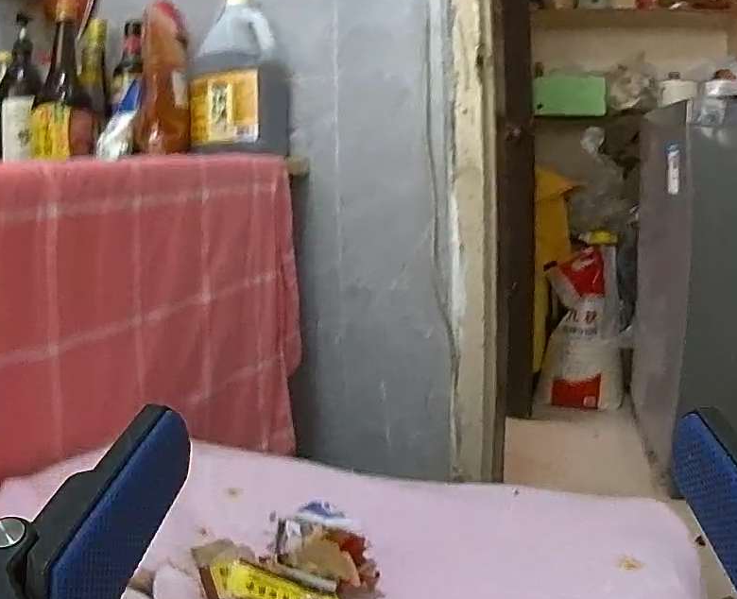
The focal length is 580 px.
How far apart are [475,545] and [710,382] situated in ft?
3.018

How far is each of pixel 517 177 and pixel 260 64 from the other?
929 millimetres

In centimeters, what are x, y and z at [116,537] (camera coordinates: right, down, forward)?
(-4.2, 4.0, 8.4)

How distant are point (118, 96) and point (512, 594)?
866mm

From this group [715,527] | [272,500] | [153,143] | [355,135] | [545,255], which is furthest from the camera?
[545,255]

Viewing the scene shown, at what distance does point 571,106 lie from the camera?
1.659m

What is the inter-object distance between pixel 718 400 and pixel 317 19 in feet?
3.361

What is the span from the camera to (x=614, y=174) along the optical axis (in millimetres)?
1558

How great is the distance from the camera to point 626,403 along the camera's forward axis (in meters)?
1.610

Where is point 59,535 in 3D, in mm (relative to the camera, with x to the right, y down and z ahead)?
(-47, 36, 74)

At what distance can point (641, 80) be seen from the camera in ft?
5.396

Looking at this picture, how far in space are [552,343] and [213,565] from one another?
149.7cm

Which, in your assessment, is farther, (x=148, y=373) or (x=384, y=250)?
(x=384, y=250)

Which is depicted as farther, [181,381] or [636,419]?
[636,419]

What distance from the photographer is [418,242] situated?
780 millimetres

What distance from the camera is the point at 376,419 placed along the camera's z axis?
0.854 m

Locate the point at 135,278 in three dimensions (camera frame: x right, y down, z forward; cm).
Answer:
(-21.2, -1.6, 49.9)

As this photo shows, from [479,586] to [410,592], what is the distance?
3.7cm

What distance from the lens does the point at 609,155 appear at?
1.545m

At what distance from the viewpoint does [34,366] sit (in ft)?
1.321

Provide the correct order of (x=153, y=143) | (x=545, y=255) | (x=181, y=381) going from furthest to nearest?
(x=545, y=255) > (x=153, y=143) > (x=181, y=381)

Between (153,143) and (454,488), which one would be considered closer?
(454,488)

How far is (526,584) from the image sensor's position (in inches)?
11.10
